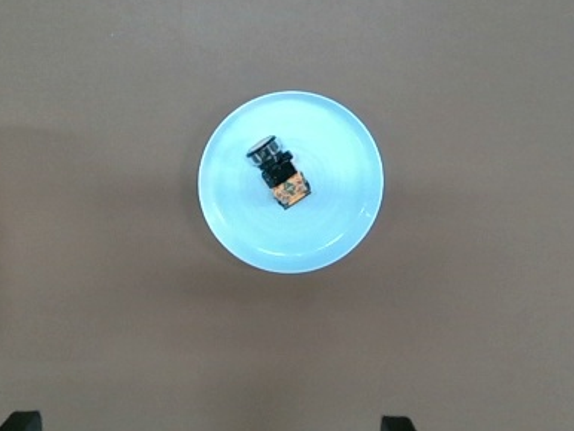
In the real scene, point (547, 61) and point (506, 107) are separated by 5.8 centimetres, point to point.
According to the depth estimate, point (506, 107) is 59.1 centimetres from the camera.
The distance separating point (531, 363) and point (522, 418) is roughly 7.0 centimetres.
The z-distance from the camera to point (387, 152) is 59.5 centimetres.
